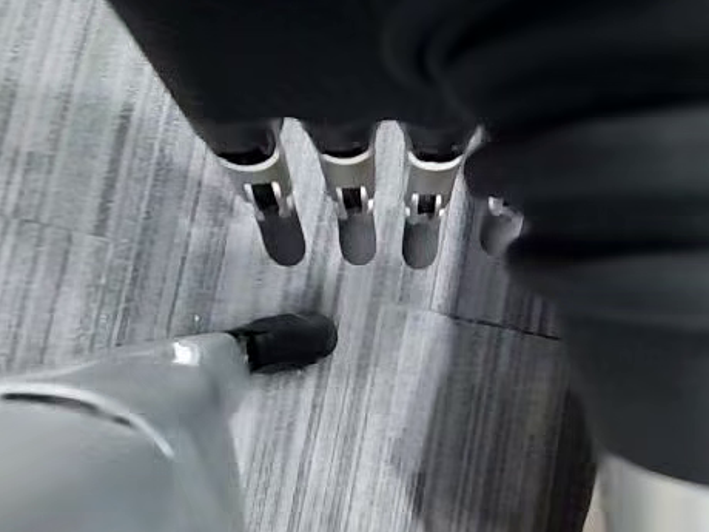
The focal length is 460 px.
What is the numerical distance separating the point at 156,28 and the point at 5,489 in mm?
123

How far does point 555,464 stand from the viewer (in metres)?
0.60

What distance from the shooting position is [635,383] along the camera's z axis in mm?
57

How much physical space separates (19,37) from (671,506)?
72.6cm

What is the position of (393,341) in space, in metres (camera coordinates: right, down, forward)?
(0.051, 0.098, 0.592)

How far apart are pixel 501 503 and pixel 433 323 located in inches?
10.34

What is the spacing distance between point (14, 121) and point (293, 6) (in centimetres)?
63.8

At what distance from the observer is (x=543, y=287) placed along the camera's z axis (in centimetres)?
6.2

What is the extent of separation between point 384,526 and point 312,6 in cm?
63.1

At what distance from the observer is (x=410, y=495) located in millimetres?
581

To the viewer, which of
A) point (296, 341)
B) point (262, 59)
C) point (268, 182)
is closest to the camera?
point (262, 59)

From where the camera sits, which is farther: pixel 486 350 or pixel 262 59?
pixel 486 350

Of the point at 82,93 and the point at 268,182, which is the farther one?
the point at 82,93

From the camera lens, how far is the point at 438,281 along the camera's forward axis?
1.983 ft

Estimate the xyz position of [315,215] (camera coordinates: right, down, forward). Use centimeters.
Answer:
(-4.8, -6.2, 59.3)

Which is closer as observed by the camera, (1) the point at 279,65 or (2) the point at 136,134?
(1) the point at 279,65

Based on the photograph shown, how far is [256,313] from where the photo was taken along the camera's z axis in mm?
577

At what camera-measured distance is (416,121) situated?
0.281 ft

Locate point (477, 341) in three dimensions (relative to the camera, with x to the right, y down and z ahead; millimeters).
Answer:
(164, 101, 604)

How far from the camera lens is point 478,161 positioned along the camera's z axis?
6.8 centimetres

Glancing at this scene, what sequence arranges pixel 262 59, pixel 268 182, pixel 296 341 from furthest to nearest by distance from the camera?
pixel 296 341 > pixel 268 182 > pixel 262 59

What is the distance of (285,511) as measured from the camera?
0.56 m

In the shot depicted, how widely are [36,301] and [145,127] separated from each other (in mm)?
233
